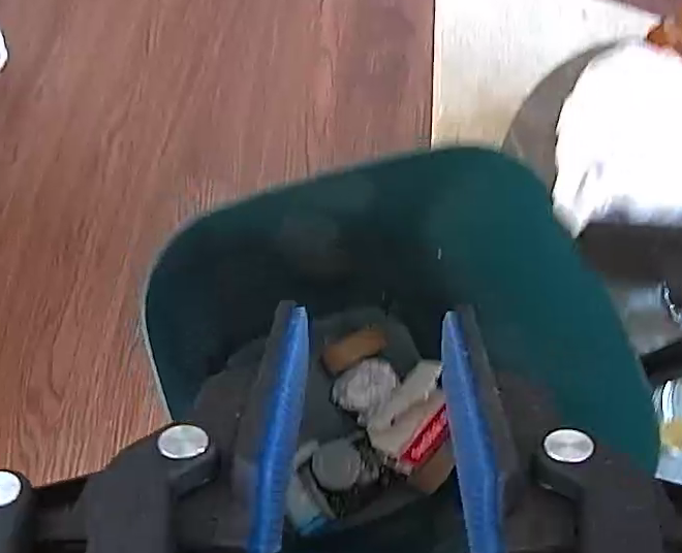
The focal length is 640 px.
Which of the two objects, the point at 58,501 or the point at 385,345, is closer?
the point at 58,501

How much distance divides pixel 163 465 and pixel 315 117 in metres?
0.590

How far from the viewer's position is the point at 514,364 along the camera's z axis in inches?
17.04

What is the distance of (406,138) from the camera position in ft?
2.130

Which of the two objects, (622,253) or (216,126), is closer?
(622,253)

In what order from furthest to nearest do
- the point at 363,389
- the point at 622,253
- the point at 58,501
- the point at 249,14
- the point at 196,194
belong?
the point at 249,14 → the point at 196,194 → the point at 363,389 → the point at 622,253 → the point at 58,501

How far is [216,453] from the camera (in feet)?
0.283

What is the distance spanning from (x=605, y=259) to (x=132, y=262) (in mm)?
506

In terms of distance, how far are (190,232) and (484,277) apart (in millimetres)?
212

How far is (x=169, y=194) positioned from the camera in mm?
592

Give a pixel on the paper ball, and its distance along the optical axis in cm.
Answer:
[641, 118], 12.2 cm

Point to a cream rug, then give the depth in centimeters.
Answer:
[504,26], 71.4 centimeters

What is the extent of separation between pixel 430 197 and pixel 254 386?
0.927 ft

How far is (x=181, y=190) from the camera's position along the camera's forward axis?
595 mm

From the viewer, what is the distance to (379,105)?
2.154 feet

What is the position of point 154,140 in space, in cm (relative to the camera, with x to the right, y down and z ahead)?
(-18.7, -13.0, 60.5)

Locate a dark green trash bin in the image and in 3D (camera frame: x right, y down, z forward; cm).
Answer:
(516,242), at (10.4, -1.8, 36.8)

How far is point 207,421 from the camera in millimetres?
96

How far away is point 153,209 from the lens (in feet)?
1.920

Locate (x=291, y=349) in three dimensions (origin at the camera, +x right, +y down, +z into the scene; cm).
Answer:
(-0.9, 1.3, 11.3)
